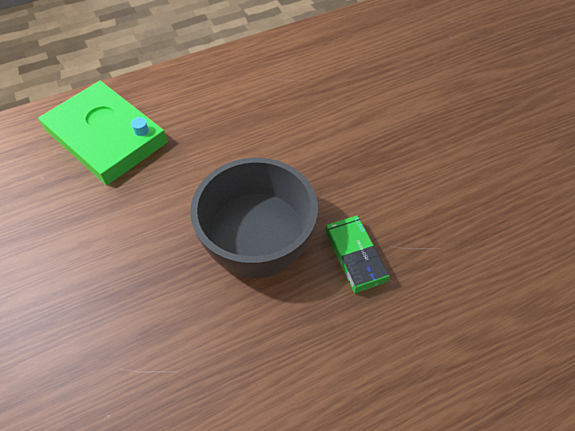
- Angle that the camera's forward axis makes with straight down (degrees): 34
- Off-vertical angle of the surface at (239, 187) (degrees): 13
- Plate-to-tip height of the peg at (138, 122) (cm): 1
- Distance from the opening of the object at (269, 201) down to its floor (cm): 3
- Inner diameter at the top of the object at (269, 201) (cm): 8
